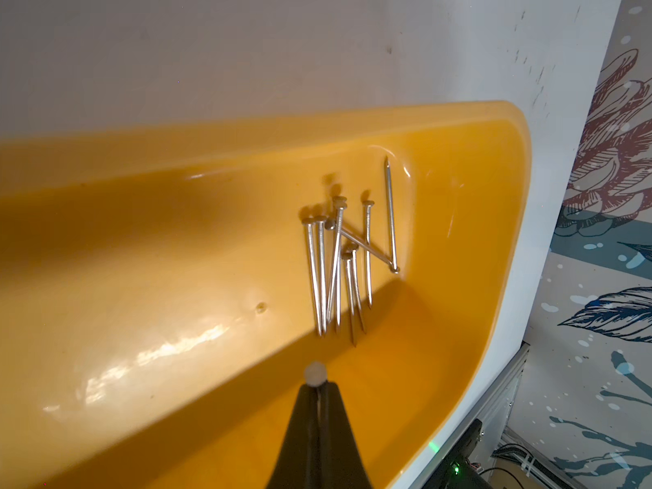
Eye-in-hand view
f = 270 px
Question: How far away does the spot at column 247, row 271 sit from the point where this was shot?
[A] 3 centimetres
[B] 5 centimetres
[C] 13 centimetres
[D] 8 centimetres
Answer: C

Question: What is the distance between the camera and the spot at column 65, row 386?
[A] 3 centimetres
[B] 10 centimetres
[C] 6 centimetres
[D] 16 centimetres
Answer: B

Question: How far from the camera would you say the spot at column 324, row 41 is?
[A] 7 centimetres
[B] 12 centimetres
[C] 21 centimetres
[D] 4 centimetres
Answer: B

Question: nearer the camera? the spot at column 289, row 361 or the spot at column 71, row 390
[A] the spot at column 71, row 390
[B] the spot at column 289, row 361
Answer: A

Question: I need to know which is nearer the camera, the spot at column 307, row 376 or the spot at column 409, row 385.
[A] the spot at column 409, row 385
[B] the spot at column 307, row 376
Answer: B

